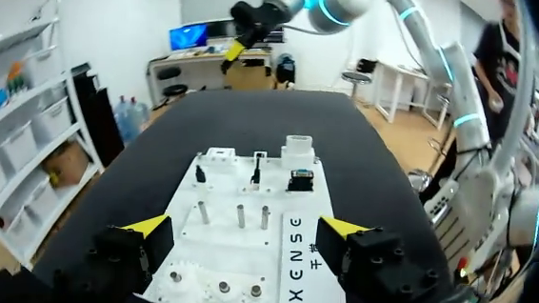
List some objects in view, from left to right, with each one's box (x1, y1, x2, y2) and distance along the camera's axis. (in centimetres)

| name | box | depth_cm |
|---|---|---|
| water bottle | [130, 97, 150, 131] | 180.5 |
| white desk | [147, 50, 271, 106] | 305.9 |
| black stool | [154, 67, 189, 109] | 207.4 |
| computer monitor | [170, 24, 208, 50] | 274.7 |
| white desk | [374, 62, 429, 123] | 182.3 |

